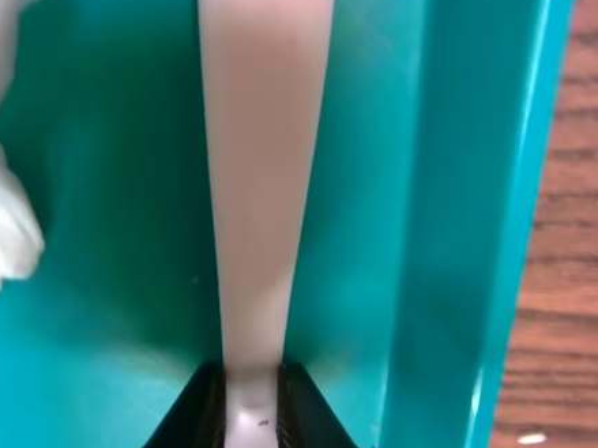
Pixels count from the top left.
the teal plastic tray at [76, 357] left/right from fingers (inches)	1.5 left
